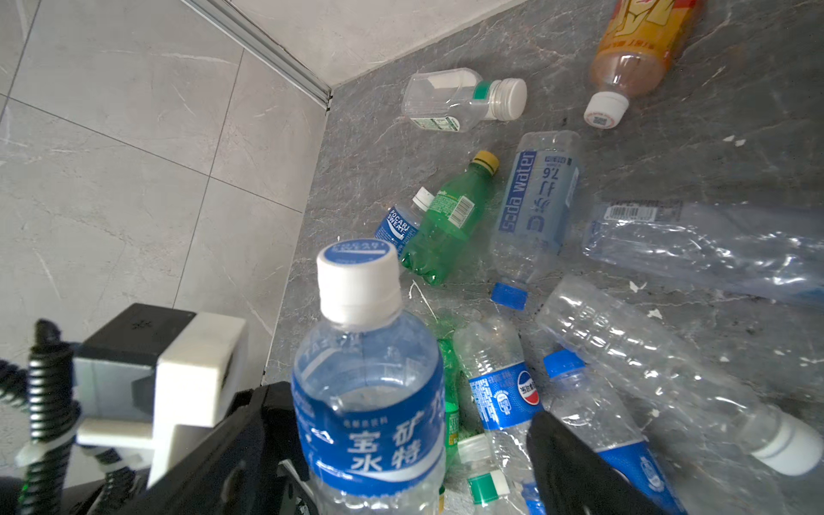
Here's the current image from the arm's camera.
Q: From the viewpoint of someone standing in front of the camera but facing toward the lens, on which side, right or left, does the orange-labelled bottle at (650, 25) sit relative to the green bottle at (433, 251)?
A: Left
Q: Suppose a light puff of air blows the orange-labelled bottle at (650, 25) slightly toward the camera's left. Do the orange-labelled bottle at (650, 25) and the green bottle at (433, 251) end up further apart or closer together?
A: Closer together
